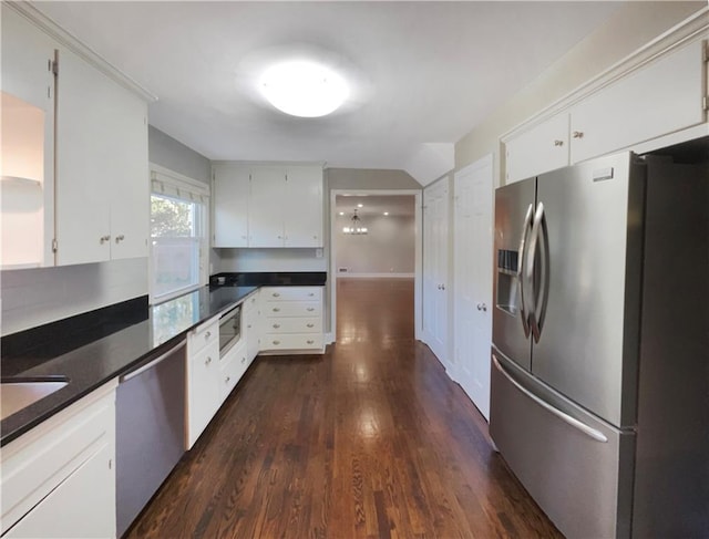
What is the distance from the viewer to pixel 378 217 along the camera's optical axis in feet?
41.2

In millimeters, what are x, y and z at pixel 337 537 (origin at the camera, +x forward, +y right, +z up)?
(1588, -81, -1271)

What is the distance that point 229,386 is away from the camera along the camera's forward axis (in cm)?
287

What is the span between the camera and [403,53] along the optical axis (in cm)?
170

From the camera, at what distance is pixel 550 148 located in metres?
1.89

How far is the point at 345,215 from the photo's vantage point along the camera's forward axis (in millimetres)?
12141

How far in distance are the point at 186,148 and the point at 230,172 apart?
718 mm

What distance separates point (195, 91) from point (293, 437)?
241cm

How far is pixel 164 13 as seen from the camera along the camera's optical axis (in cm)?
141

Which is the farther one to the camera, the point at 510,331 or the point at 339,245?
the point at 339,245

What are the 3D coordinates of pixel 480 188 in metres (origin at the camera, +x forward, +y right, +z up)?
(2.76, 1.04, 0.67)

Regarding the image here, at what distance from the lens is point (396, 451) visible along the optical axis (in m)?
2.24

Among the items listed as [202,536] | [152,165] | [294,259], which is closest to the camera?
[202,536]

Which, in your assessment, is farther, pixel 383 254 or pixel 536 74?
pixel 383 254

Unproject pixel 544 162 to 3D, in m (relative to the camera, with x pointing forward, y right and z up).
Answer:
(1.93, 1.10, 0.62)

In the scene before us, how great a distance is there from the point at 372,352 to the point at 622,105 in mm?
3457

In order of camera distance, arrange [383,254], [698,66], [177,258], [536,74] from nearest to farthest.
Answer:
1. [698,66]
2. [536,74]
3. [177,258]
4. [383,254]

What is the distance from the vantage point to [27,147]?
1.40 metres

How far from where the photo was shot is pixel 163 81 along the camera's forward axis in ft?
6.50

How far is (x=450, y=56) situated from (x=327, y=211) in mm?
2885

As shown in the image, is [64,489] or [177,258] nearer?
[64,489]

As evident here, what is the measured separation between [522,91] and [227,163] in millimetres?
3246

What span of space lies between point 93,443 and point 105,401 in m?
0.15
